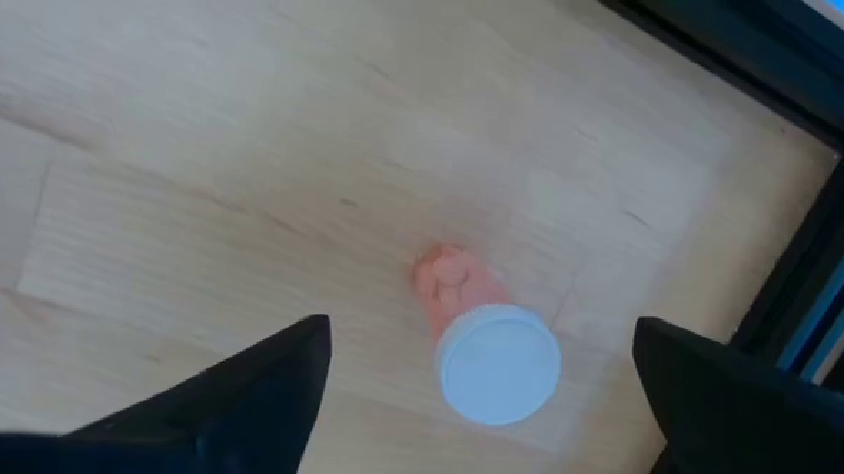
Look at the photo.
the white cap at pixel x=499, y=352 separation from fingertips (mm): 14
